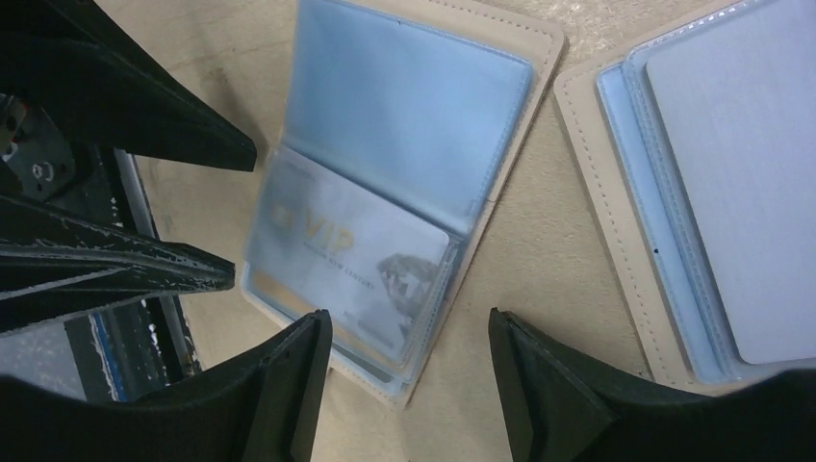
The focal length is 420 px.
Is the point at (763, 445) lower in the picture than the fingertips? yes
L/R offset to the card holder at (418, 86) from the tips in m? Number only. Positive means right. 0.004
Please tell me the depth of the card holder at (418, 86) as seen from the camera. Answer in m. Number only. 0.148
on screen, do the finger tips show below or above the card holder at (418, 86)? below
